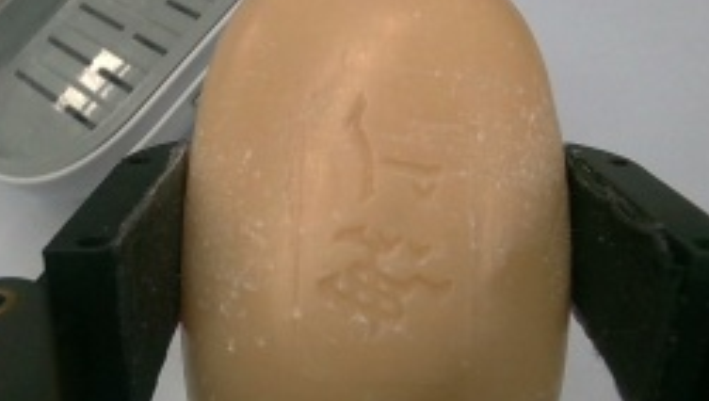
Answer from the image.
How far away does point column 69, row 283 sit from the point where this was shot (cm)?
7.2 cm or so.

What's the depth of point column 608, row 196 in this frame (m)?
It's 0.091 m away.

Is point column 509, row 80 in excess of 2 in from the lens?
yes

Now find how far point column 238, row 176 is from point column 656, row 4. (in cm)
21.6 cm or so.

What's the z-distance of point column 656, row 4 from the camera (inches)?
It's about 9.5 in away.

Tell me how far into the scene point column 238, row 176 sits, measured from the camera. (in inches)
Roughly 3.5 in from the viewpoint.

